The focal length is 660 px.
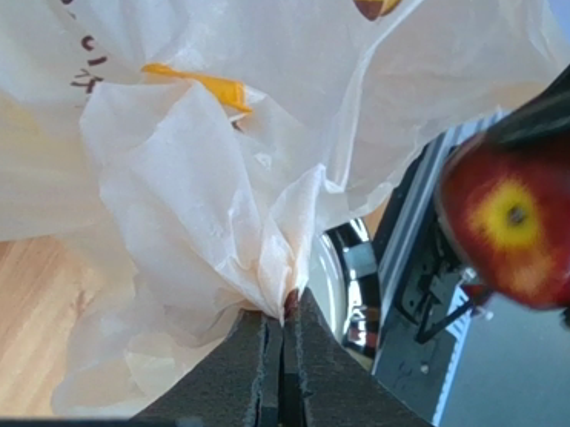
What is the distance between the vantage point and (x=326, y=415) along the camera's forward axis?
7.9 centimetres

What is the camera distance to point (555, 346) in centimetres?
81.0

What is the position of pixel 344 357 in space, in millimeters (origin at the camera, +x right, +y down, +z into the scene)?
(9, 22, 103)

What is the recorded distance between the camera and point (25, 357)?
37.6 centimetres

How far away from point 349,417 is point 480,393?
2.155 feet

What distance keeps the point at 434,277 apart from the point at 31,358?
384 mm

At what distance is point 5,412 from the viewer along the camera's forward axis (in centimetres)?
36.5

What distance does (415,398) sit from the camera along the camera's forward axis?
608 mm

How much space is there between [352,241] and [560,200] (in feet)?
1.09

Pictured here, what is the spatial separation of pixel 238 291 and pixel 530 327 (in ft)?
2.33

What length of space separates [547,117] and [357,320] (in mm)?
350

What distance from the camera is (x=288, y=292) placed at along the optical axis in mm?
134

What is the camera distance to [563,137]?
0.718 ft

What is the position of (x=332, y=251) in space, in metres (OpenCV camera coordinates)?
(0.038, 0.030, 0.536)

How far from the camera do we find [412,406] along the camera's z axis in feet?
1.99

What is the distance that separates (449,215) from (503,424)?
55.2 cm

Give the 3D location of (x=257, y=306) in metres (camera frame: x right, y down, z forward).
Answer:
(-0.005, 0.018, 0.129)

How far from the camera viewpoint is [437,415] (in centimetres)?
62.8
